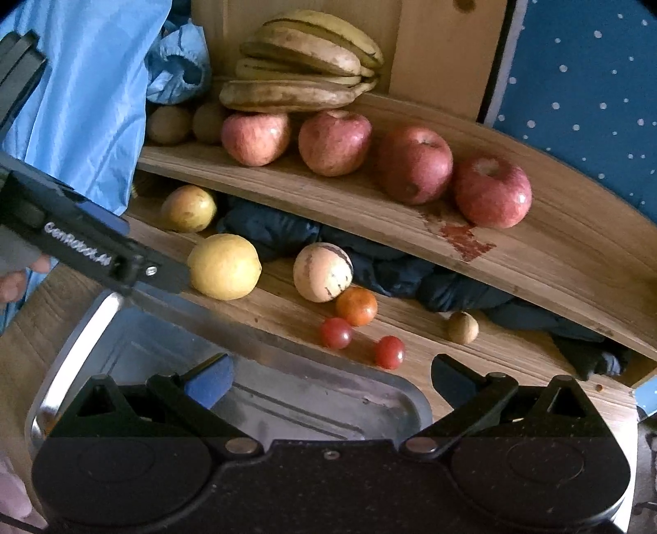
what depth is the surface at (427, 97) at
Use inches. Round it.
9 inches
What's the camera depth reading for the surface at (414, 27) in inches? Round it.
8 inches
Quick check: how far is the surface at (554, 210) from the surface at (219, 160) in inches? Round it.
13 inches
